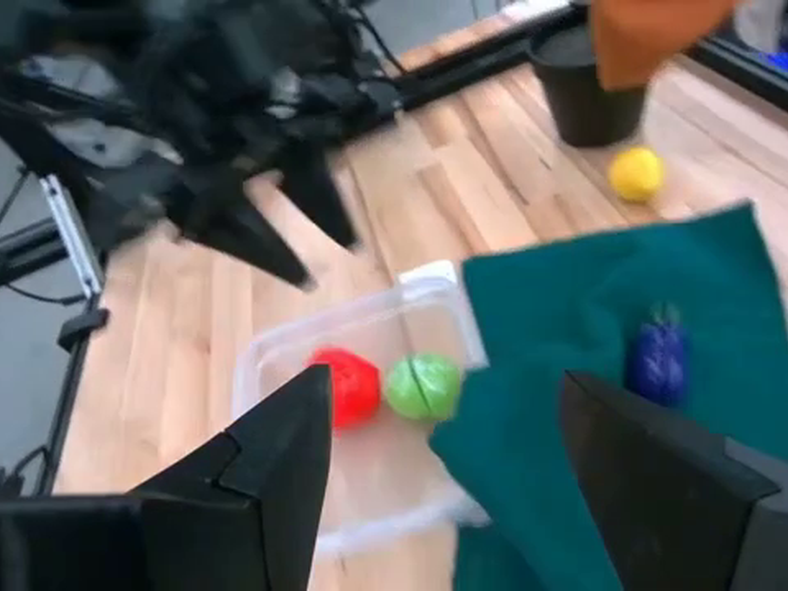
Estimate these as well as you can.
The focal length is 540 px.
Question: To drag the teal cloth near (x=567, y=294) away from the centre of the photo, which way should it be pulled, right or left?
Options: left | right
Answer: right

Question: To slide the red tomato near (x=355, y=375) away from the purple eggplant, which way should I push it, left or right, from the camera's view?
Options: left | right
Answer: left

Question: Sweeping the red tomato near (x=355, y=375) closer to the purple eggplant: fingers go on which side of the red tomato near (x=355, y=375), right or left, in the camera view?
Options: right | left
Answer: left

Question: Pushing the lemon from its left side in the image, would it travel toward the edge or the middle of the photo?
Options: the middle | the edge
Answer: the edge

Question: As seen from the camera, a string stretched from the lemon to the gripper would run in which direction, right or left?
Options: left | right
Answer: left

